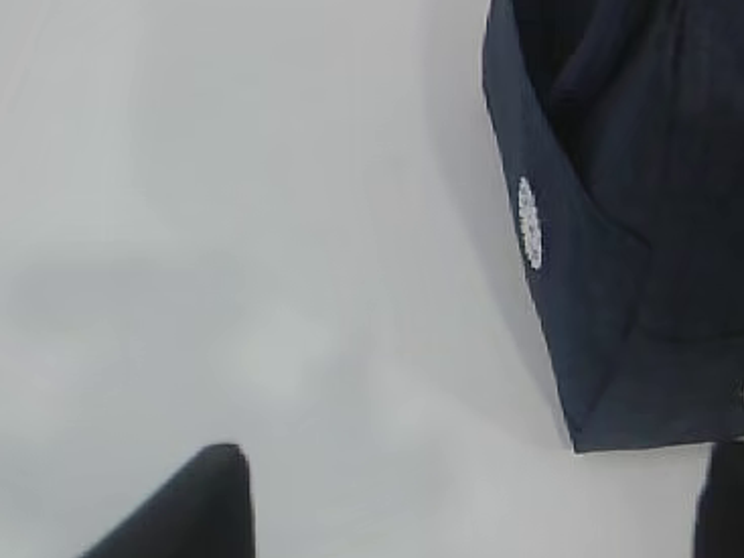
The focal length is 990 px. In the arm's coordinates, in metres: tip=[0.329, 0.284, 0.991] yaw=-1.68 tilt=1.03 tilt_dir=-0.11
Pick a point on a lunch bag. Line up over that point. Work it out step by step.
Lunch bag: at (738, 98)
Spot straight below the gripper: below the image
Error right in the image ≈ 0.067 m
Error up in the image ≈ 0.132 m
Image right, in the arm's axes = (cos(yaw), sin(yaw)) = (cos(-1.68), sin(-1.68)) = (-0.109, -0.994)
Image up, in the arm's axes = (-sin(yaw), cos(yaw)) = (0.994, -0.109)
Move = error right · image right + error up · image up = 0.067 · (-0.109, -0.994) + 0.132 · (0.994, -0.109) = (0.124, -0.081) m
Goal = tip + move = (0.329, 0.284) + (0.124, -0.081) = (0.453, 0.203) m
Length of the move = √(0.124² + (-0.081)²) = 0.148 m
Lined up to begin with (within 0.02 m)? 0.148 ≥ 0.02, so no
